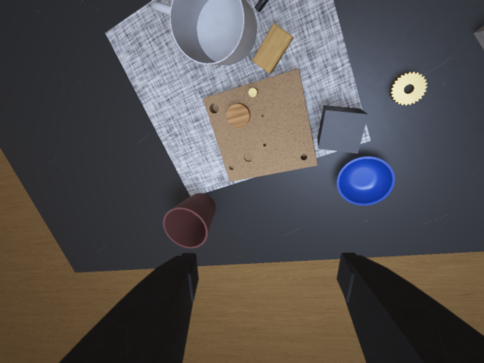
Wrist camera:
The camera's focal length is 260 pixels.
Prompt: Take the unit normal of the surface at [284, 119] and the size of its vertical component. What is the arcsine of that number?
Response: 90°

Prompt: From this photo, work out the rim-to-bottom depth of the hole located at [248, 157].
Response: 5mm

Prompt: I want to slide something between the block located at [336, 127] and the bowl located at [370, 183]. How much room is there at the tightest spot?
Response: 17mm

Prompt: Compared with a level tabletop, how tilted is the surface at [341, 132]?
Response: 0°

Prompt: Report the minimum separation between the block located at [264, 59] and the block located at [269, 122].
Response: 4mm

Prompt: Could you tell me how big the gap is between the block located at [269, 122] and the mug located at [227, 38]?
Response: 32mm

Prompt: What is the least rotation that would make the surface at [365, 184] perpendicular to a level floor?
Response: 89°

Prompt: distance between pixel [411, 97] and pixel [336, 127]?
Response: 105mm

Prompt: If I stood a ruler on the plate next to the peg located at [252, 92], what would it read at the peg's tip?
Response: 11mm

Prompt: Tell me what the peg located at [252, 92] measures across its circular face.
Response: 12mm

